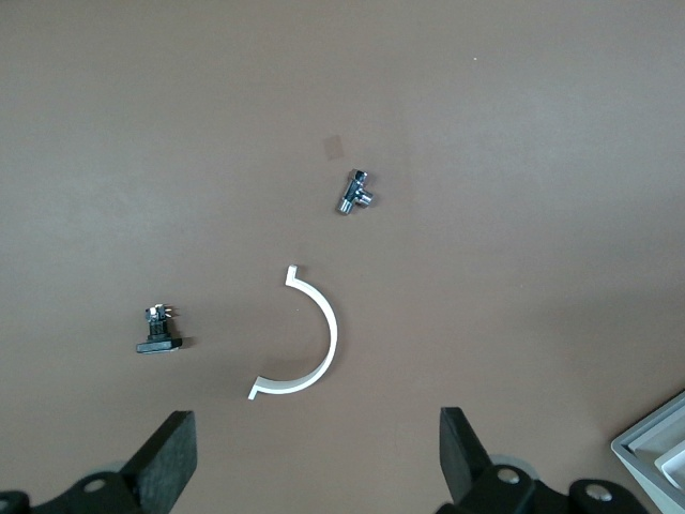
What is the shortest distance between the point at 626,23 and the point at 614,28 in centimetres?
1.5

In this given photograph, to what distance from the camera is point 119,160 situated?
56.0 cm

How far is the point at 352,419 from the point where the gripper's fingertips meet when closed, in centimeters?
45.6

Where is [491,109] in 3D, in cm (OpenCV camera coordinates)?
(19.1, -19.9, 54.0)

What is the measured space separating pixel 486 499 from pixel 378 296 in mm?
475

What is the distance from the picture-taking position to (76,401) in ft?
1.962

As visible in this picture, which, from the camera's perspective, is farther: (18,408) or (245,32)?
(18,408)

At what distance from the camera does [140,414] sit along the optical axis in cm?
59.8

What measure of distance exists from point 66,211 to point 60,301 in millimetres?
128

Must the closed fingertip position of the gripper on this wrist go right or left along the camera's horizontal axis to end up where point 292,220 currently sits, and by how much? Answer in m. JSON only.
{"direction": "left", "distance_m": 0.062}

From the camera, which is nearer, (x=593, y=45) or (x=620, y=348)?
(x=593, y=45)

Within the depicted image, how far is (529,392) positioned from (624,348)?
14.3 cm

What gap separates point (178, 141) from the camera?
55.5 cm

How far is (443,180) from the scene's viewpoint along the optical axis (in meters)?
0.552

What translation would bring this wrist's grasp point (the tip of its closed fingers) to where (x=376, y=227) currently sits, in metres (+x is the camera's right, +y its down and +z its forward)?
(0.051, -0.108, 0.396)

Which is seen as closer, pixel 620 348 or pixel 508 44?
pixel 508 44

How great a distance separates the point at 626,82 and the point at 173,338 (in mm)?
690

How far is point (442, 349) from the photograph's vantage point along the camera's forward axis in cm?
57.6

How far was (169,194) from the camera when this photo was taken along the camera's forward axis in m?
0.563

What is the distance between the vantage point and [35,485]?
2.008 feet

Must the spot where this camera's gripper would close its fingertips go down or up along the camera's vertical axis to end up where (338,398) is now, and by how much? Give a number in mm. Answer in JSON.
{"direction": "down", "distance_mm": 132}

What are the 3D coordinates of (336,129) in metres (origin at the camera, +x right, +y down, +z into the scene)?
(-0.012, -0.175, 0.548)

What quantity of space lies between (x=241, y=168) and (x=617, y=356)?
22.70 inches

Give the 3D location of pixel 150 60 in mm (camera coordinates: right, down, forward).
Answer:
(-259, -266, 545)

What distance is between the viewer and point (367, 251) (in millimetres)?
564
